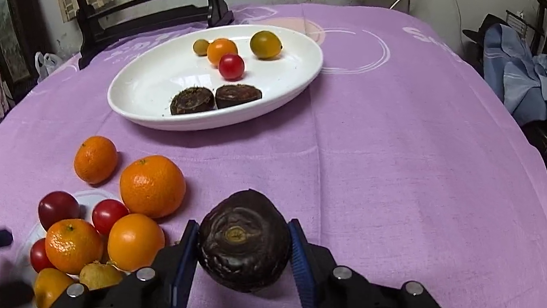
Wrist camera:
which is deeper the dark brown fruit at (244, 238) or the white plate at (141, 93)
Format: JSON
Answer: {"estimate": "white plate"}
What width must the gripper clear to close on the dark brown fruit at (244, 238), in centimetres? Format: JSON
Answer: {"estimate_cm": 4.2}
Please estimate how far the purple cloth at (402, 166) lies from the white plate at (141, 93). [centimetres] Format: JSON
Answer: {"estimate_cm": 29.2}
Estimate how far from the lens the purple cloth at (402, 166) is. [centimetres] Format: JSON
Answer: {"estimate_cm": 16.1}
